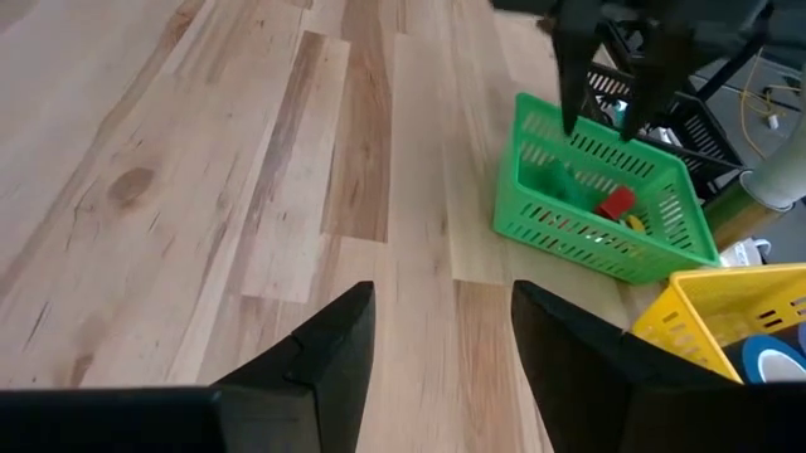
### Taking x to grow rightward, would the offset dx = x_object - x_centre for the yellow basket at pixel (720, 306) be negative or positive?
positive

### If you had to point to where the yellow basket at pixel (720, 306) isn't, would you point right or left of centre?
left

